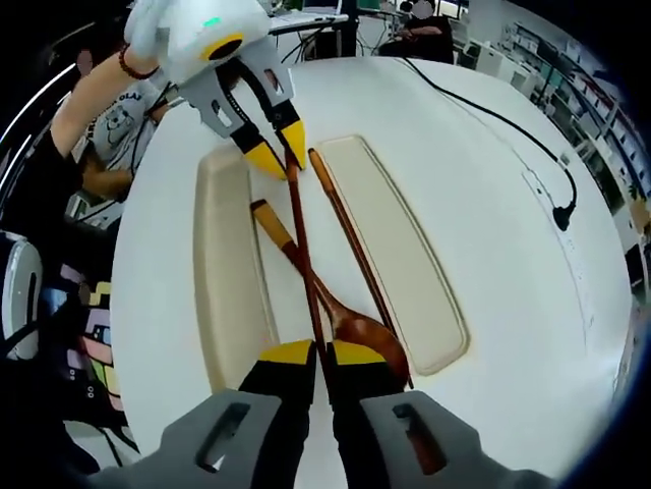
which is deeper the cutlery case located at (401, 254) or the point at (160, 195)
It's the point at (160, 195).
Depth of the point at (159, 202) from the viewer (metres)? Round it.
Roughly 0.20 m.
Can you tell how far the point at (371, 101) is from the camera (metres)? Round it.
0.26 m.
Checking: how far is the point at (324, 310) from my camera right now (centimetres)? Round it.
Approximately 14 cm.
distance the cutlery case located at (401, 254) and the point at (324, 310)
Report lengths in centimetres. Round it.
~7 cm
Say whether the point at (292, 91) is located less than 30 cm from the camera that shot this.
yes
